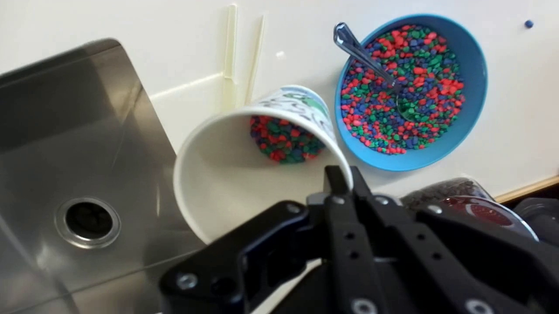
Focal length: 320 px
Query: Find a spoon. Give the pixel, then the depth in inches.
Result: (362,54), 13.0 inches
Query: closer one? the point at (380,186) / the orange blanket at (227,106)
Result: This image doesn't seem to have an orange blanket in it.
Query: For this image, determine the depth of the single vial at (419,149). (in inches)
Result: This photo doesn't show any single vial.
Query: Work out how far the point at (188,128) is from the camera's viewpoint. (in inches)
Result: 16.1 inches
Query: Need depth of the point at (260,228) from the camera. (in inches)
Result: 4.3 inches
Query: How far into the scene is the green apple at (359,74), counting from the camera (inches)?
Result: This photo doesn't show any green apple.
